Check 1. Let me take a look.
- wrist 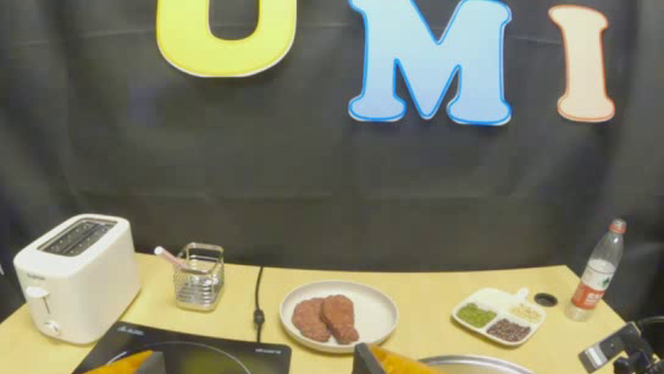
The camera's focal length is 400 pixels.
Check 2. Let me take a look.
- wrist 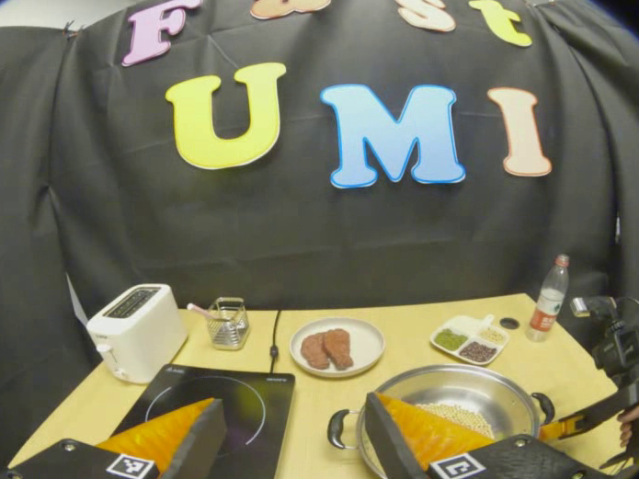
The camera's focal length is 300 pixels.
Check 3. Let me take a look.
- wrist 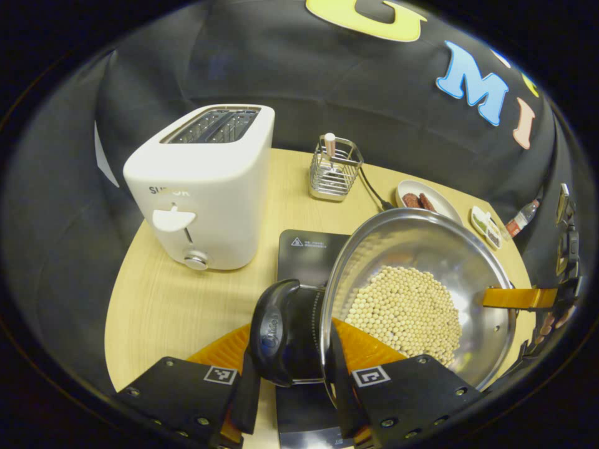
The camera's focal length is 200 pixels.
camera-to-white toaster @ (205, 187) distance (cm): 13
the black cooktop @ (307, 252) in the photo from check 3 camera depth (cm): 24
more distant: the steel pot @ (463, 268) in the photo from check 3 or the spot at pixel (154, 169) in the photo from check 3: steel pot @ (463, 268) in the photo from check 3
